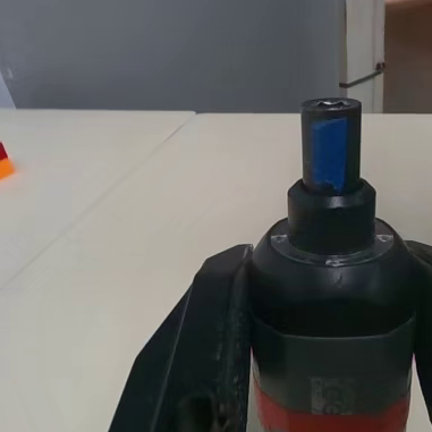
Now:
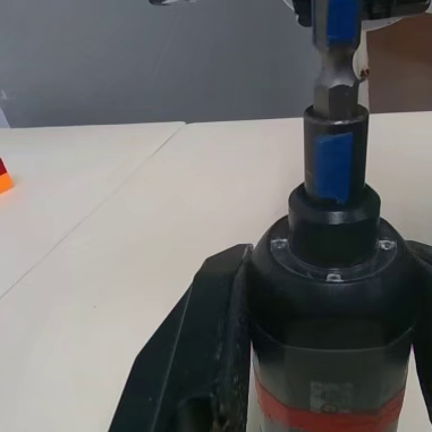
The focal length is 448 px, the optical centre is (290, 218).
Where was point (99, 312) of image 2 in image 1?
[94, 317]
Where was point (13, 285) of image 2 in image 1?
[5, 281]
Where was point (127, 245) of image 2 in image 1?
[128, 244]
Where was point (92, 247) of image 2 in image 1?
[91, 244]
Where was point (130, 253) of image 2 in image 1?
[131, 253]
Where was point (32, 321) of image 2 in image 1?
[23, 323]
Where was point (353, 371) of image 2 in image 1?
on the gripper
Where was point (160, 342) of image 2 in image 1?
on the gripper
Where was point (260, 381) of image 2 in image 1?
on the gripper
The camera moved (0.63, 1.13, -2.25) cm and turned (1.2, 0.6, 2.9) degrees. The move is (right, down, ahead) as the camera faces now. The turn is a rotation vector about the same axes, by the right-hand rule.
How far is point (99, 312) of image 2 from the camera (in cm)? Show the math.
In image 1: (94, 317)
Lens distortion: small
Corrected for the turn = (94, 317) rotated by (-1.2, -0.6, -2.9) degrees = (93, 337)
Parallax in y = 337 - 312 = 25 px
Pixels from centre = 337 - 218 = 119 px
Depth = (focal length × move down - pixels from centre × move ahead) / parallax = (448 × 1.13 - 119 × (-2.25)) / 25 = (506.24 - (-267.75)) / 25 = 773.99 / 25 = 31.0 cm
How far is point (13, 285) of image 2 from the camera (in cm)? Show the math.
In image 1: (5, 281)
Lens distortion: too large to triangulate
Depth by eye ≈ 34.5 cm
